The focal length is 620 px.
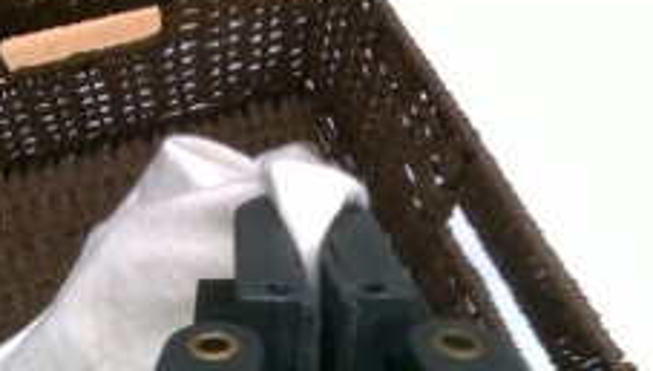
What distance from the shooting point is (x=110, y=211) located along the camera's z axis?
0.33 m

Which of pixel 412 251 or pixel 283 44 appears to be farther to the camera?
pixel 283 44

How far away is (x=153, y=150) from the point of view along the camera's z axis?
0.35m

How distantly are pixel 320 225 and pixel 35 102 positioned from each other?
0.870 feet

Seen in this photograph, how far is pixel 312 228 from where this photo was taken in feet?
0.32

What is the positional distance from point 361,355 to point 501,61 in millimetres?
380

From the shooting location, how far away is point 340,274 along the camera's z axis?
0.09 metres

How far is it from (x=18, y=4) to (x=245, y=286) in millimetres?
244

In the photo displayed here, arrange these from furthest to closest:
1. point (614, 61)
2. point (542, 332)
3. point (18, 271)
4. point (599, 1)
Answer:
point (599, 1), point (614, 61), point (18, 271), point (542, 332)

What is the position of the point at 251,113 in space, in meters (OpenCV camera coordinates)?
(-0.046, -0.043, 0.373)

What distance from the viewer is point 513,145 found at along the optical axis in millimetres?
392

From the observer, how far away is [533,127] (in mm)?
400

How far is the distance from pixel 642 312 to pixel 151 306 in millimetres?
298

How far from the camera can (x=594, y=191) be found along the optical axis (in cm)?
38.0

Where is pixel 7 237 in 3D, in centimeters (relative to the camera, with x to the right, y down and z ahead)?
(-17.1, 2.8, 31.2)

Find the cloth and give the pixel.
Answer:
(113, 297)

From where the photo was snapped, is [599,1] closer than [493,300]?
No

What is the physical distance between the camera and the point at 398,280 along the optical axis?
0.08 m
